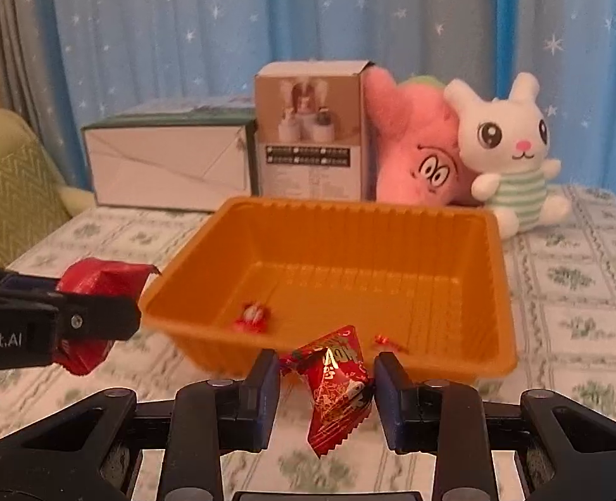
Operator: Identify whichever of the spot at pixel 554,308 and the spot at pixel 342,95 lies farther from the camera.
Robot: I'd go with the spot at pixel 342,95.
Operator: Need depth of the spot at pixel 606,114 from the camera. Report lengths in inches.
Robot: It's 23.6 inches away.
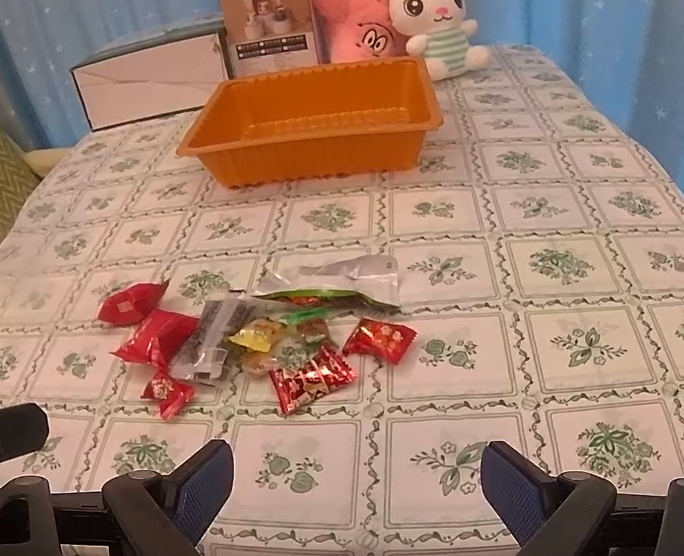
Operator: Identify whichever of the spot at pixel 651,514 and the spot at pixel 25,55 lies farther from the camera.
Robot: I'd go with the spot at pixel 25,55.
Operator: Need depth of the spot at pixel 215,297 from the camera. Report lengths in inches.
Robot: It's 17.1 inches away.
